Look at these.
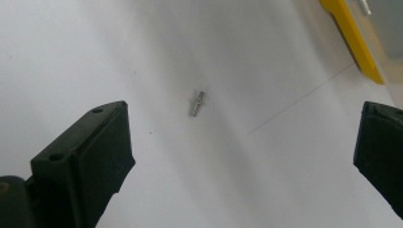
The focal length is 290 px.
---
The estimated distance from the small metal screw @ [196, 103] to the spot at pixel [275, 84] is 70 mm.
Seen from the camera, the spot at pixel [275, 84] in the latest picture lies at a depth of 245 mm.
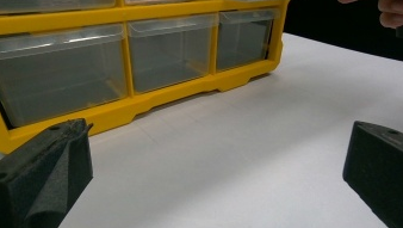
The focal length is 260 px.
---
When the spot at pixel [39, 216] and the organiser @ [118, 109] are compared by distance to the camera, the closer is the spot at pixel [39, 216].
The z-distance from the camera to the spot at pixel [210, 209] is 195 mm.
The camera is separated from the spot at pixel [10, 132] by 224 mm.
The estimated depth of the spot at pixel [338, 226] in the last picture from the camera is 187 mm.
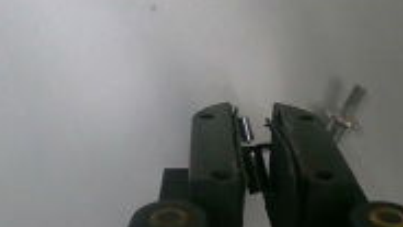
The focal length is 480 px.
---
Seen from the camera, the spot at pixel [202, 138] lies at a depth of 86 mm.
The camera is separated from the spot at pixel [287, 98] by 120 mm.
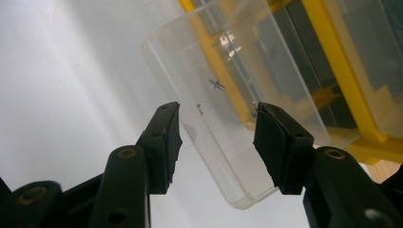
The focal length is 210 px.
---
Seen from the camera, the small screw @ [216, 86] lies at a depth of 321 mm.
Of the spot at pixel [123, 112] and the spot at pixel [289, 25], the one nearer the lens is the spot at pixel [289, 25].
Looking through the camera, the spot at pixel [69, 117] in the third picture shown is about 118 mm away.
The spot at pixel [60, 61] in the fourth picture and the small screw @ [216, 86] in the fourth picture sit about 222 mm from each other.
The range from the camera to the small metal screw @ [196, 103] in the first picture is 235 mm.
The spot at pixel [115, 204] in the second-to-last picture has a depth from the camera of 121 mm.
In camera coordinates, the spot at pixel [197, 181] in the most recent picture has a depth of 325 mm.
